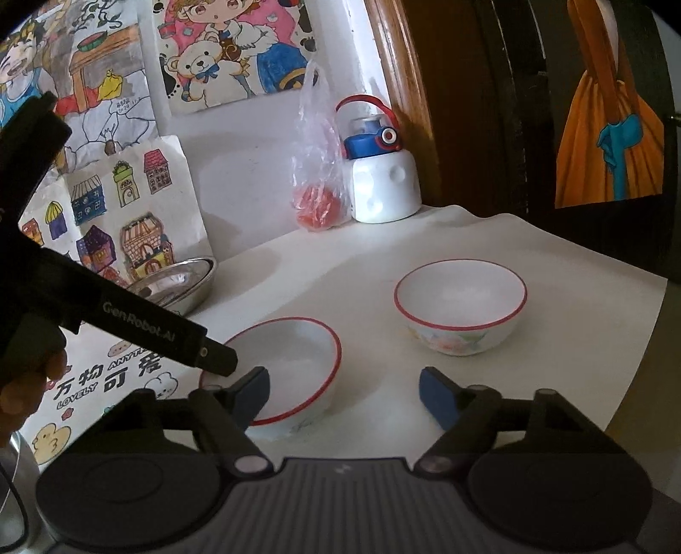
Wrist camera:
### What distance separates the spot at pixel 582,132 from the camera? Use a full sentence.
The estimated depth of the spot at pixel 582,132 from the camera is 50.6 cm.

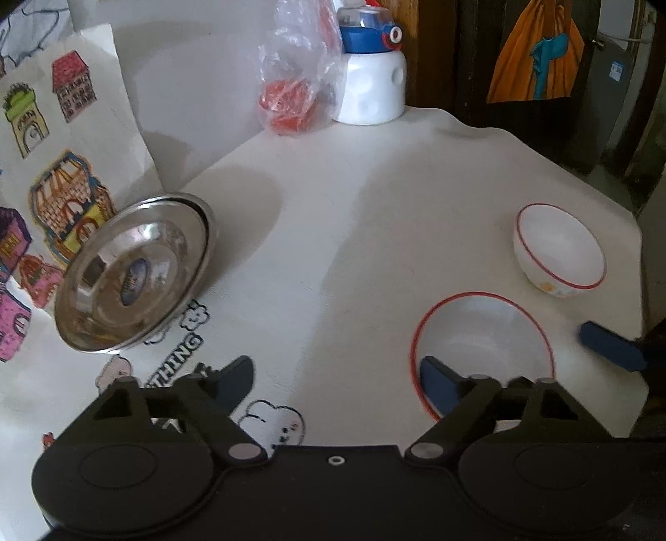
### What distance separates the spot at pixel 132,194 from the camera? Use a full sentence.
The estimated depth of the spot at pixel 132,194 from the camera is 26.1 cm.

